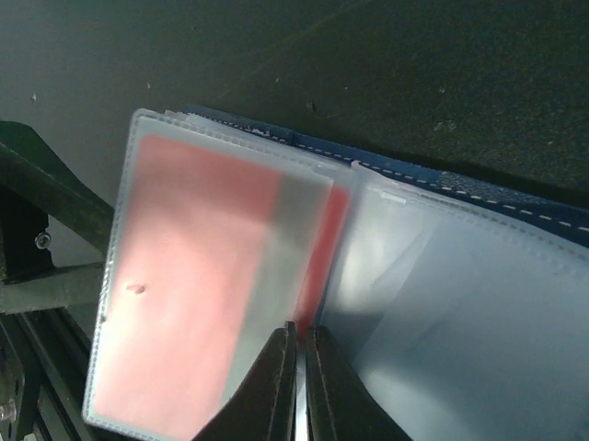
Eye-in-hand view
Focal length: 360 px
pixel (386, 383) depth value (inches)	3.4
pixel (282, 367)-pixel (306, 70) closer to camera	pixel (282, 367)
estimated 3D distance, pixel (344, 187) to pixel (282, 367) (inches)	1.7
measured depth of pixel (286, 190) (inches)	3.6
